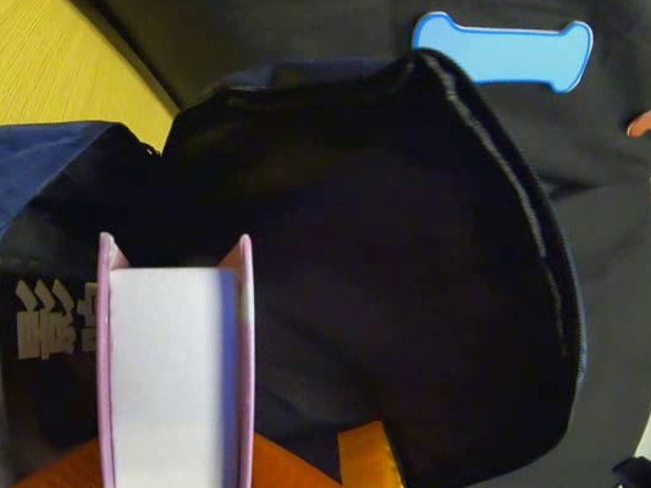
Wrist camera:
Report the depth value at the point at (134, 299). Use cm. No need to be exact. Close to 9 cm.
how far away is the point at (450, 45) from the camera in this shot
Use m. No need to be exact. Its depth is about 0.40 m.
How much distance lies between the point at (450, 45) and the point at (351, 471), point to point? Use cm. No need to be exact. Just about 48 cm.
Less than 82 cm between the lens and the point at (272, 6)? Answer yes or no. yes
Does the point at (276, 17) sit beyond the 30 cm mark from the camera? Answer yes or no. yes
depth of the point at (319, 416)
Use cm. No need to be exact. 20 cm, roughly.
